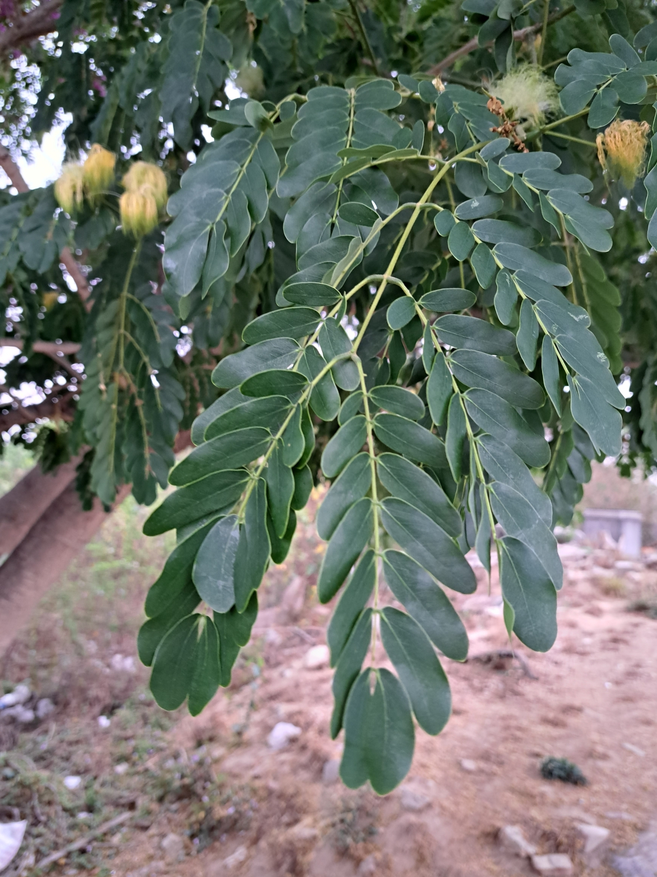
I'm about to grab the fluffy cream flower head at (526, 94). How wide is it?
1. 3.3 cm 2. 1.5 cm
1
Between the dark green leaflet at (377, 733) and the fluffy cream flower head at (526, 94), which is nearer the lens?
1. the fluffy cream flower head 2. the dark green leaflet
2
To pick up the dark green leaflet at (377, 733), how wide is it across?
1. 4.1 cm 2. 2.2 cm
2
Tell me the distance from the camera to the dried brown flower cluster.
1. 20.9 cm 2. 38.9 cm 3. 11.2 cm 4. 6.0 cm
2
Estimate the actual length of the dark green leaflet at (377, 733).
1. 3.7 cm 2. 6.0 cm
1
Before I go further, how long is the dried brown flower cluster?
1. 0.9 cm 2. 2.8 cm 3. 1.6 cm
2
